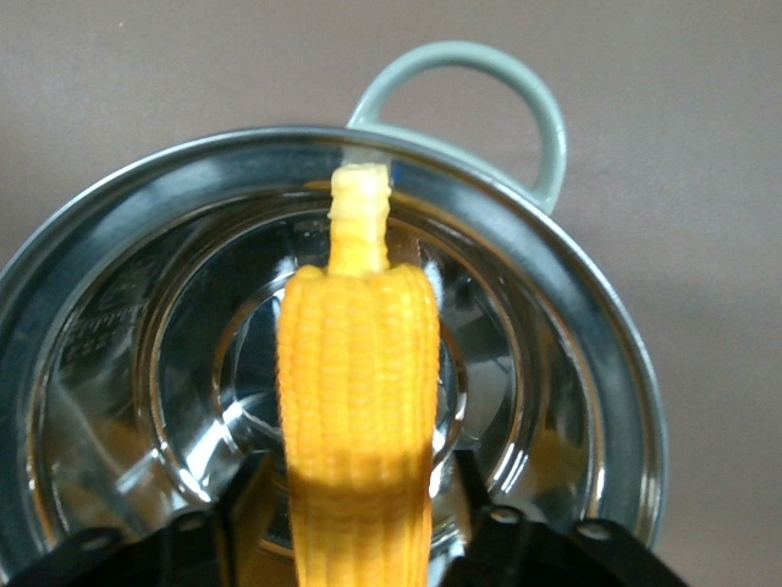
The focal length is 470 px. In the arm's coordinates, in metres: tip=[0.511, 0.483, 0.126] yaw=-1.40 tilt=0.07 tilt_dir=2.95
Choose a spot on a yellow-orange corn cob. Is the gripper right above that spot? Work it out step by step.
Yellow-orange corn cob: pixel (354, 404)
Going straight down, the gripper lands at: (362, 467)
Offset right in the image ~ -0.001 m
Offset up in the image ~ 0.032 m
Image right, in the arm's axes = (cos(yaw), sin(yaw)) = (cos(-1.40), sin(-1.40)) = (0.170, -0.985)
Image up, in the arm's axes = (-sin(yaw), cos(yaw)) = (0.985, 0.170)
Move = offset right * image right + offset up * image up = -0.001 * (0.170, -0.985) + 0.032 * (0.985, 0.170) = (0.031, 0.006) m
Target = tip + move = (0.511, 0.483) + (0.031, 0.006) = (0.542, 0.489) m
Length of the move = sqrt(0.031**2 + 0.006**2) = 0.032 m
Lined up (within 0.02 m)? 0.032 >= 0.02, so no
